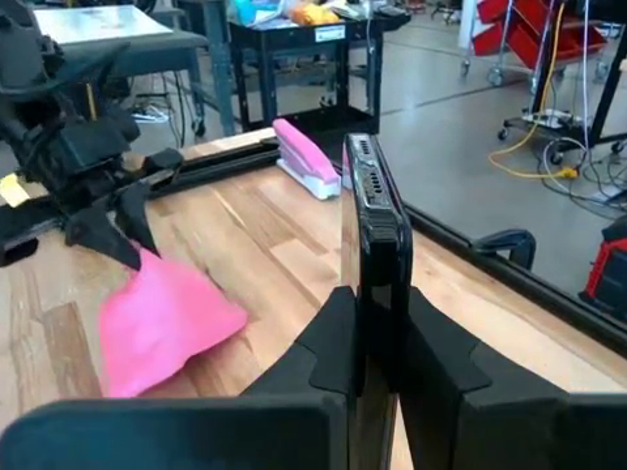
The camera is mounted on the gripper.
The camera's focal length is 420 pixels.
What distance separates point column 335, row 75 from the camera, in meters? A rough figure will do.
3.19
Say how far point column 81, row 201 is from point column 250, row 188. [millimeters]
345
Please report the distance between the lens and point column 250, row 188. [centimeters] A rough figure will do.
72
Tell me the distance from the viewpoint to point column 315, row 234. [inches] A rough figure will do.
23
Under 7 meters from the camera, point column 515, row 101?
yes
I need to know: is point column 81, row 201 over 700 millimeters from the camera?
no
